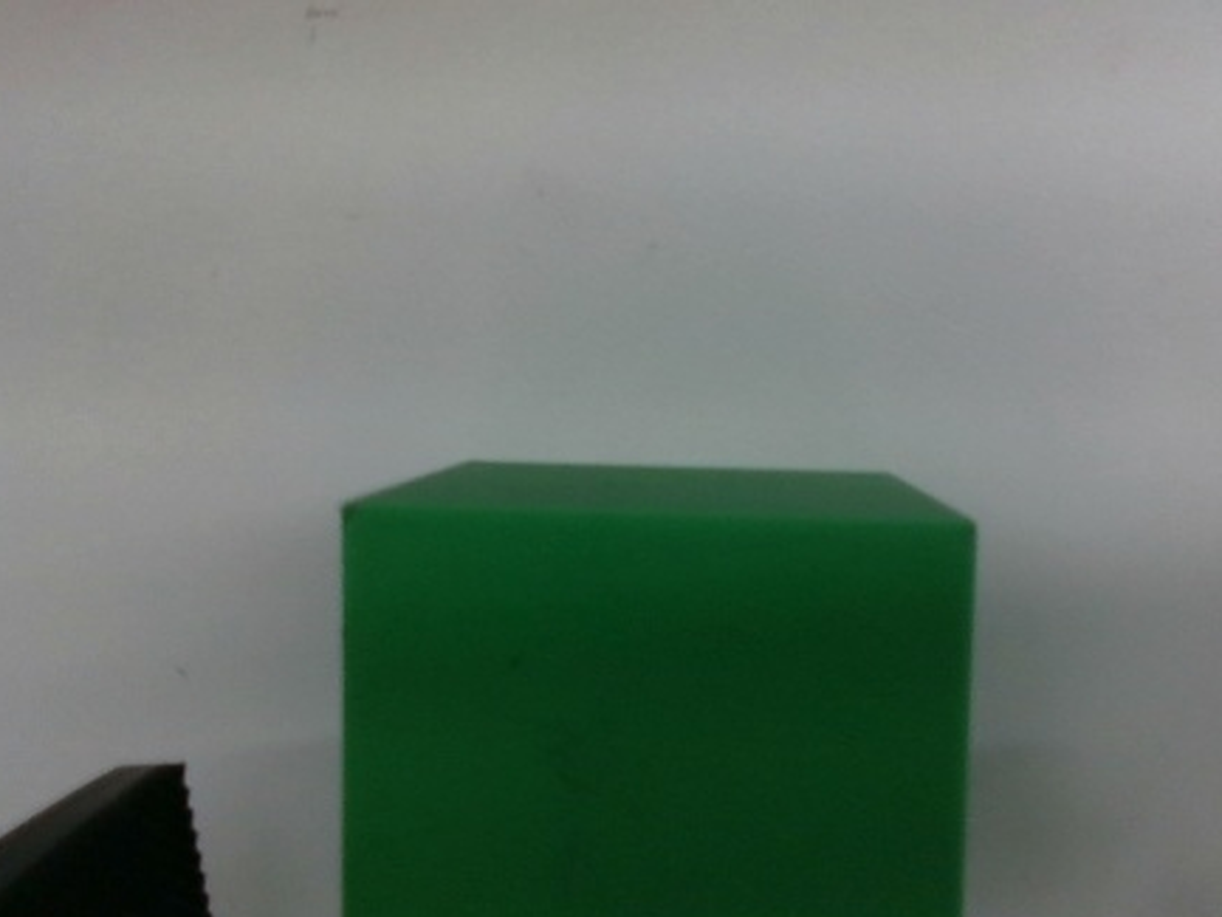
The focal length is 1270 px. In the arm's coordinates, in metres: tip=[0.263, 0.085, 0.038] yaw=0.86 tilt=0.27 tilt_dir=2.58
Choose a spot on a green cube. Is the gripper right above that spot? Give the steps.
Green cube: pixel (656, 737)
Going straight down, the gripper lands at: (757, 845)
Error right in the picture ≈ -0.009 m
Error up in the picture ≈ 0.012 m
Picture right, in the arm's axes = (cos(yaw), sin(yaw)) = (cos(0.86), sin(0.86)) = (0.652, 0.758)
Picture up, in the arm's axes = (-sin(yaw), cos(yaw)) = (-0.758, 0.652)
Move = error right × picture right + error up × picture up = -0.009 × (0.652, 0.758) + 0.012 × (-0.758, 0.652) = (-0.015, 0.001) m
Target = tip + move = (0.263, 0.085) + (-0.015, 0.001) = (0.248, 0.086) m
Distance to move = √((-0.015)² + 0.001²) = 0.015 m
Lined up (within 0.02 m)? 0.015 < 0.02, so yes
